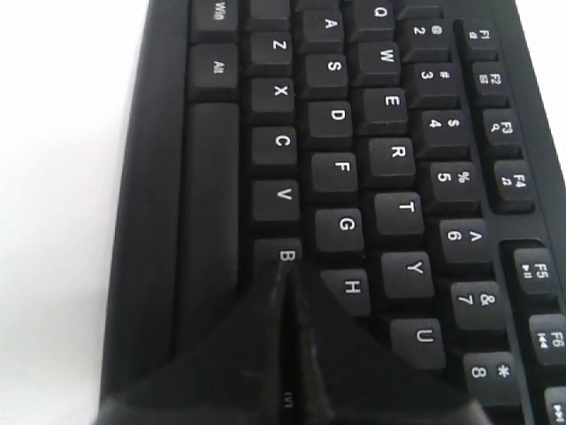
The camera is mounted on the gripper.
**does the space bar located at (210, 222) fall within 5 cm of gripper tips**
Yes.

